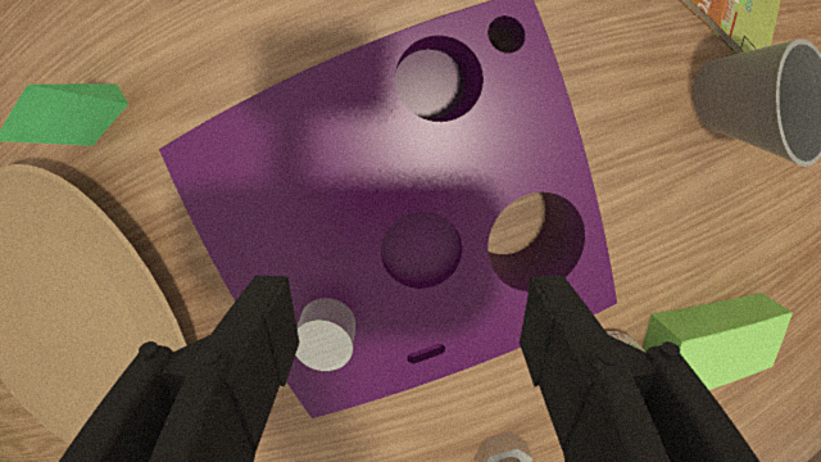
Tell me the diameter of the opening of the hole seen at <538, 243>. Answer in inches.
2.0 in
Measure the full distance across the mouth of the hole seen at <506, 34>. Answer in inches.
0.7 in
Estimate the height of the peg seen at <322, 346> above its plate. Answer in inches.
0.8 in
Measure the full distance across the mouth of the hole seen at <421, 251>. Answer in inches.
1.5 in
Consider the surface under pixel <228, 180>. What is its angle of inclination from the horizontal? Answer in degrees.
0°
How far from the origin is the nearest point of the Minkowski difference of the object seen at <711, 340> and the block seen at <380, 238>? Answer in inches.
3.3 in
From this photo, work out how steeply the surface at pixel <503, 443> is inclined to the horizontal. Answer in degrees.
90°
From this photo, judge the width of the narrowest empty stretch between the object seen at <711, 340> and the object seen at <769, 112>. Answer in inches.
5.2 in
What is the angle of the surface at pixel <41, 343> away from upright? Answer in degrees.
90°
